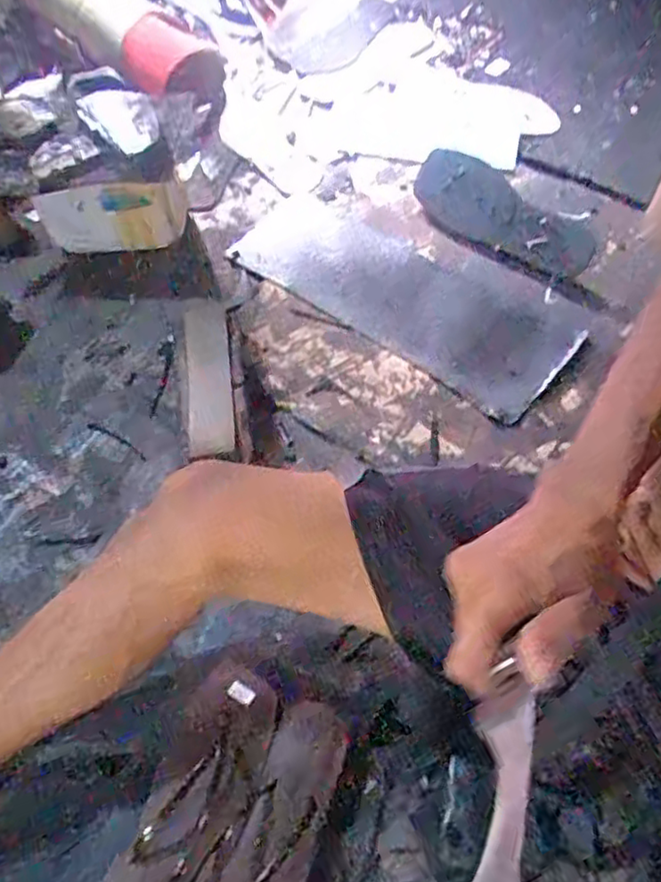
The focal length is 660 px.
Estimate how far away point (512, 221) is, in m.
0.882
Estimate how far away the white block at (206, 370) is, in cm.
79.9
